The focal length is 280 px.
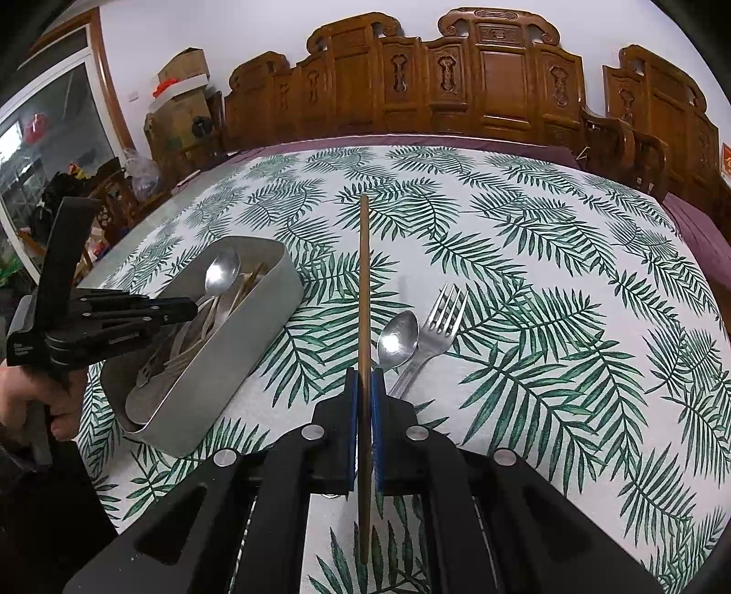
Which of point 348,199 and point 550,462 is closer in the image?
point 550,462

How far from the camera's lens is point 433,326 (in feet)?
0.715

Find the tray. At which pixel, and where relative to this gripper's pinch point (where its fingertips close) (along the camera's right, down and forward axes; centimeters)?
(256,328), offset (-8.7, -2.0, 8.4)

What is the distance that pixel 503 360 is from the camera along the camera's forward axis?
18.5cm

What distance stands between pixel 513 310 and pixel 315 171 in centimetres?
48.0

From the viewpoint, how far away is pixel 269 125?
1.381 metres

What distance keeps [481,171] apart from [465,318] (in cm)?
33.5

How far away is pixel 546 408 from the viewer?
15.3cm

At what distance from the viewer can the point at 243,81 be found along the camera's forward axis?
1260 mm

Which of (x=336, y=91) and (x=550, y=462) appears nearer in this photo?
(x=550, y=462)

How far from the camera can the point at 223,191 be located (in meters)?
0.598

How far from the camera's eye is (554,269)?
0.770ft

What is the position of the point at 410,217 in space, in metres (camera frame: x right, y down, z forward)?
(0.058, -0.114, 0.336)

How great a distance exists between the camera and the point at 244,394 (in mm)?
204

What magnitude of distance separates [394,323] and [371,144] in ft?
3.435

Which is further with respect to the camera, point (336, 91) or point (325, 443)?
point (336, 91)

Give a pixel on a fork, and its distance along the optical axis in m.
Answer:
(437,328), 0.216 m

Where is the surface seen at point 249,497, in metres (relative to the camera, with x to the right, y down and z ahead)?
(-0.032, 0.054, 0.062)

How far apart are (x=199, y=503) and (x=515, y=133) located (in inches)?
50.48
